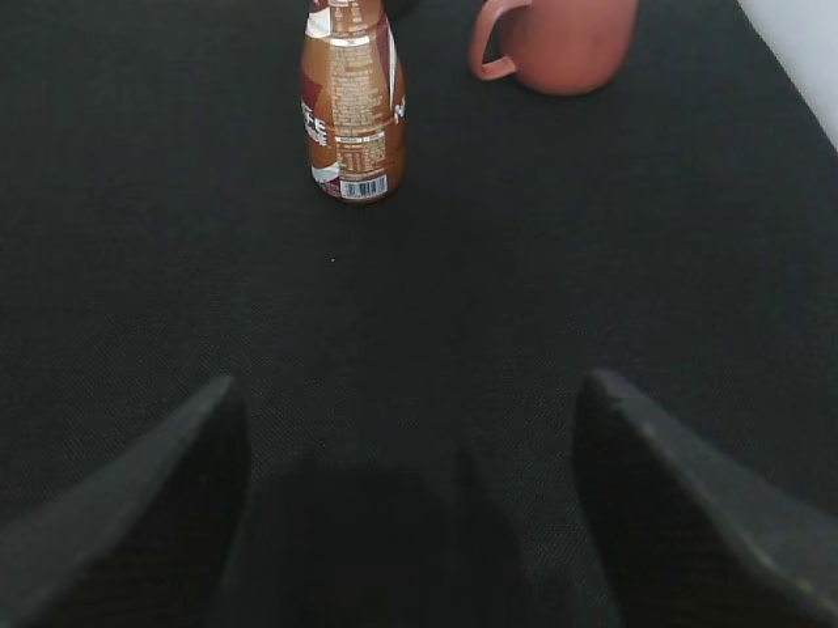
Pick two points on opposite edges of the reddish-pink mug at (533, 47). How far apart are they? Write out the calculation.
Physical size ≈ 10.2 cm
Edge pixels: (470, 47), (627, 47)
Size in the image = 627 - 470 = 157 px
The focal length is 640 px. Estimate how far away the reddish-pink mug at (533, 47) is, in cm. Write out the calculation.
Distance from the camera = focal length · physical size / size in the image = 640 · 10.2 / 157 = 41.6 cm
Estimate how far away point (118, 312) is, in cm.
32.4
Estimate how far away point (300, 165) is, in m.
0.39
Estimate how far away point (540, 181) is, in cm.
38.0
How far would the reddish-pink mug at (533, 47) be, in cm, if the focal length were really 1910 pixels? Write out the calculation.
Distance from the camera = focal length · physical size / size in the image = 1910 · 10.2 / 157 = 124.1 cm
